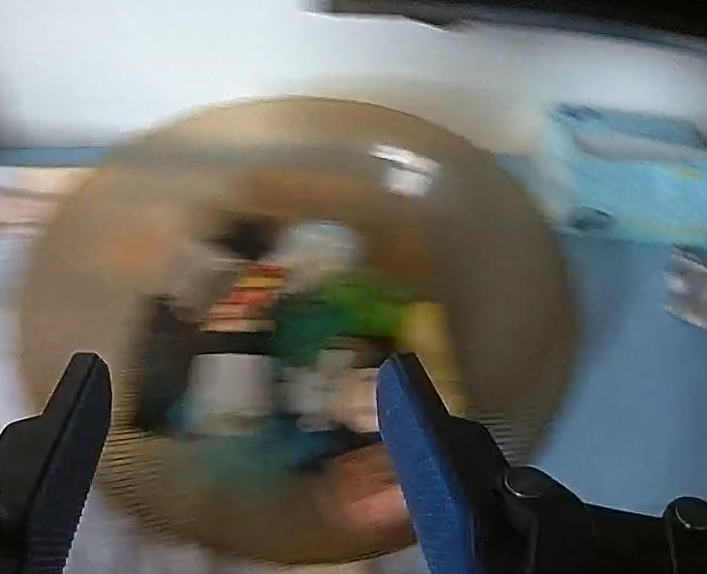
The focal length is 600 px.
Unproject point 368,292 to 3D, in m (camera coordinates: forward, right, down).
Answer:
(0.320, 0.008, 0.003)

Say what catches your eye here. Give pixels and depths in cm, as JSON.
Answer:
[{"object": "green toy", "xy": [349, 307], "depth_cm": 31.0}, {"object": "black lighter", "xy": [160, 365], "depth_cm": 27.3}, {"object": "tissue pack", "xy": [634, 171], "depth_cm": 35.6}]

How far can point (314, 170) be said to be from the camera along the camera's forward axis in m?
0.358

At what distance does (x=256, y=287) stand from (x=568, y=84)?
261 mm

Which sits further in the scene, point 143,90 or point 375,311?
point 143,90

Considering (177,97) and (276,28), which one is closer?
(276,28)

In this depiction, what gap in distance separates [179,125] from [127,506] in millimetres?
217

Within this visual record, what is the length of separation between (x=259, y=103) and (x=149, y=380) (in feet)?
0.571

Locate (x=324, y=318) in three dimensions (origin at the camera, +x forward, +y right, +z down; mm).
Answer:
(302, -14, 16)

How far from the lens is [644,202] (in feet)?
1.193

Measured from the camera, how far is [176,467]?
9.12 inches

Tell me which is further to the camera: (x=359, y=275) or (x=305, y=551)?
(x=359, y=275)

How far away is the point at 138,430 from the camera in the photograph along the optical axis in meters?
0.247

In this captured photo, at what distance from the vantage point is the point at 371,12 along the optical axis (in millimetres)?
249

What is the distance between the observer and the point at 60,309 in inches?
10.33

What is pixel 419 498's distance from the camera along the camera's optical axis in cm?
9.3

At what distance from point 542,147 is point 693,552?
360mm

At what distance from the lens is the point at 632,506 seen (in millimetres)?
270
